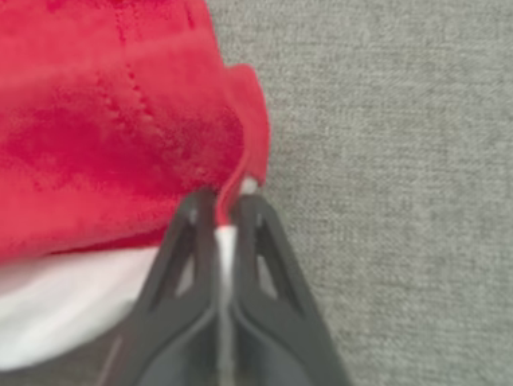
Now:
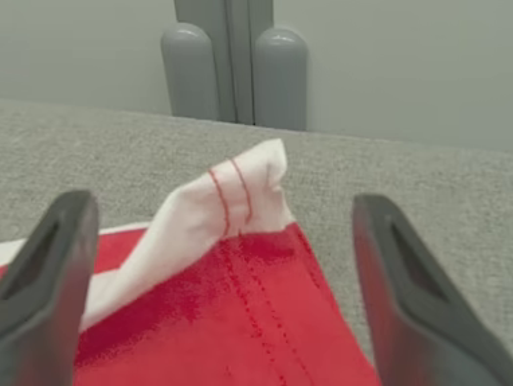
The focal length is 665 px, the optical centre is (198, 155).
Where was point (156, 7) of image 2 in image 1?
out of view
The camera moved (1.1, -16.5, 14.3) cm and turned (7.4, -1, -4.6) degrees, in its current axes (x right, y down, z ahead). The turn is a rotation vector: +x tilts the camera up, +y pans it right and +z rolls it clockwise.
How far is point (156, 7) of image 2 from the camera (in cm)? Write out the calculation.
Same point in image 1: out of view, so can't triangulate
Estimated depth ≈ 49.0 cm
